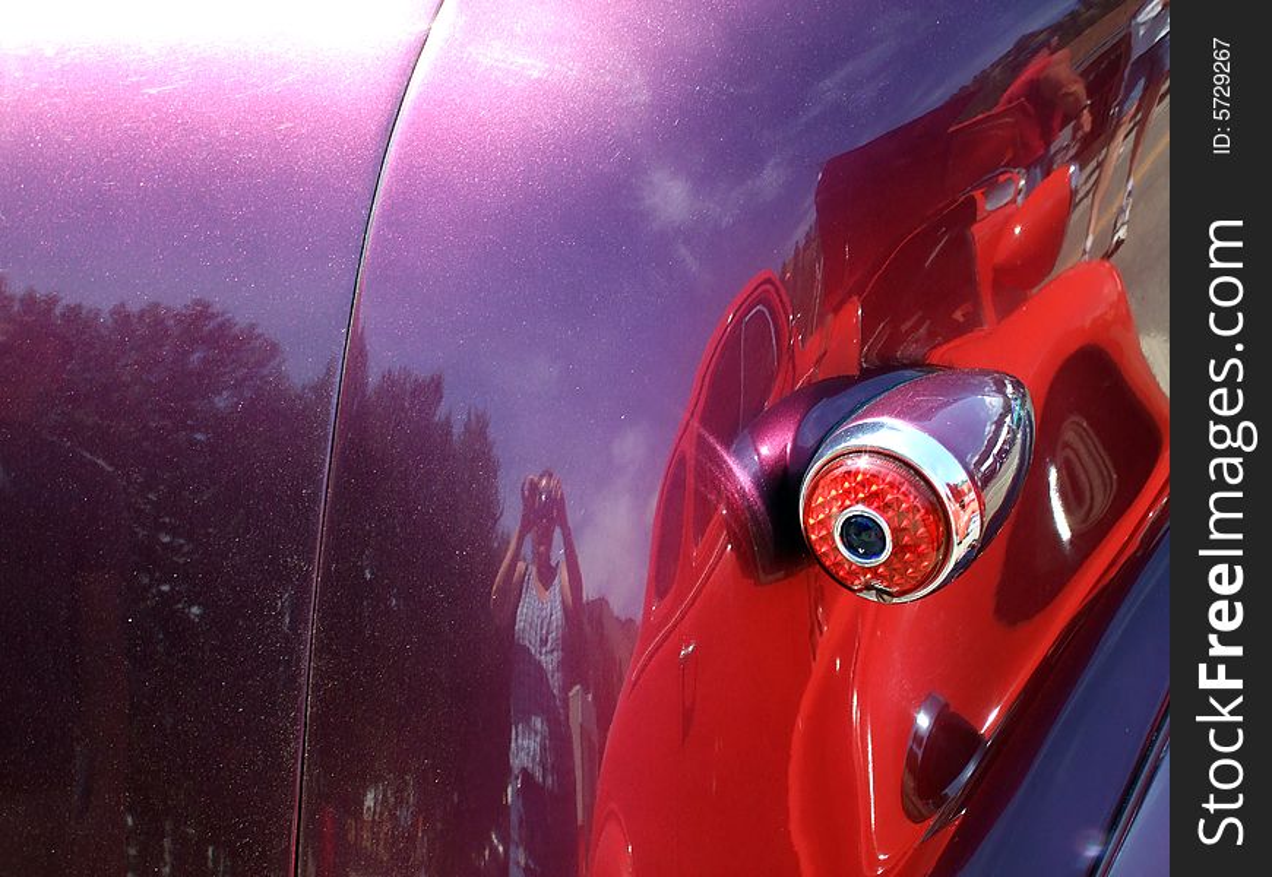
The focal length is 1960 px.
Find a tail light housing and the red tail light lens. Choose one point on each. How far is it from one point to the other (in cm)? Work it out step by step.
Tail light housing: pixel (917, 483), depth ≈ 103.4 cm
Red tail light lens: pixel (876, 525), depth ≈ 103.9 cm
Difference in the image plane ≈ 3.1 cm
Depth difference = 103.9 − 103.4 = 0.5 cm
Straight-line distance = √(difference in the image plane² + depth difference²) = √(3.1² + 0.5²) = 3.1 cm
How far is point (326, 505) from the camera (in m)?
1.092
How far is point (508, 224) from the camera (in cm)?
110.0
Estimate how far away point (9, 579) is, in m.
1.111
